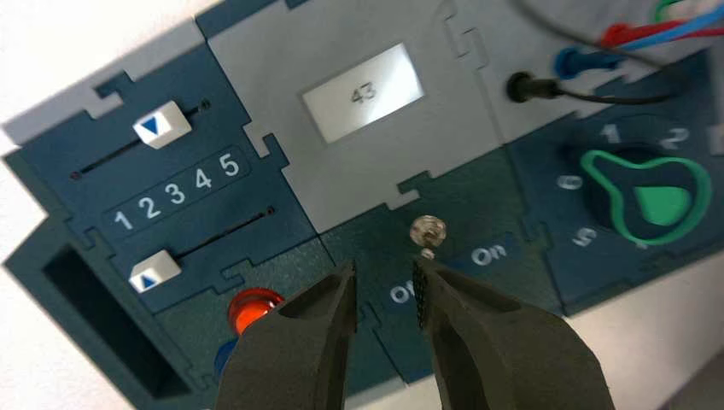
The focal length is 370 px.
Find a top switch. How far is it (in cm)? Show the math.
Pixel: (161, 125)
Endpoints: (141, 138), (183, 114)
Apparent size = √((183 − 141)² + (138 − 114)²) = 48 px
True size ≈ 1.9 cm
Distance = focal length × true size / apparent size = 370 × 1.9 / 48 = 14.6 cm
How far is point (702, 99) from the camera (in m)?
0.172
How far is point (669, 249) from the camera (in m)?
0.195
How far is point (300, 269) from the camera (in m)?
0.189
